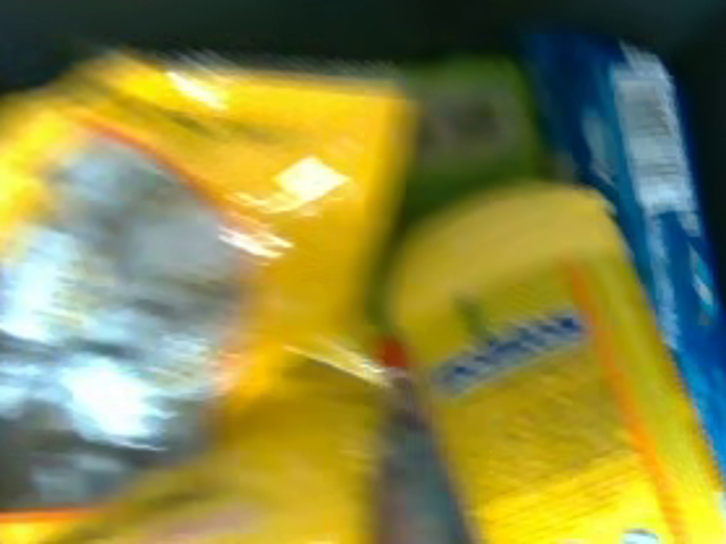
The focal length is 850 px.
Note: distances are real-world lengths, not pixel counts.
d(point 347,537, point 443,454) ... 2.8 cm.
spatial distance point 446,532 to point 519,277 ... 6.1 cm.
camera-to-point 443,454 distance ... 17.1 cm.
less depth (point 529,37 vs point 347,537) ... Point 347,537.
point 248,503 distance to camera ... 15.7 cm.
